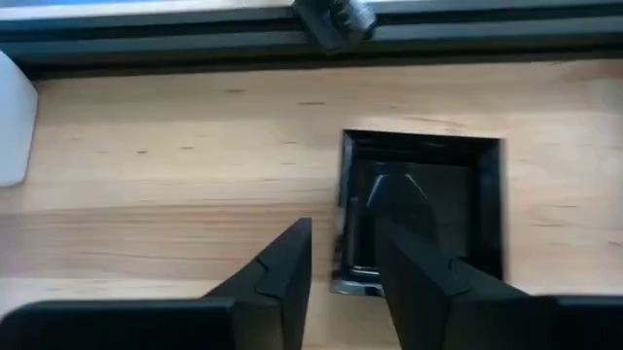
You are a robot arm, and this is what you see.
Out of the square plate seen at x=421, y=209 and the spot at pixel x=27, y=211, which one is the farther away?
spot at pixel x=27, y=211
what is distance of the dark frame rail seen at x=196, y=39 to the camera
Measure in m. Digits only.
0.143
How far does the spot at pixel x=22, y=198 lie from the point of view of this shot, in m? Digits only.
0.149
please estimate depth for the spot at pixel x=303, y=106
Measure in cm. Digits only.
14.9
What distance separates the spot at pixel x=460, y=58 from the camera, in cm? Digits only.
14.7
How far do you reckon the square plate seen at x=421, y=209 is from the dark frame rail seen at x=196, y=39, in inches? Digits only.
4.9
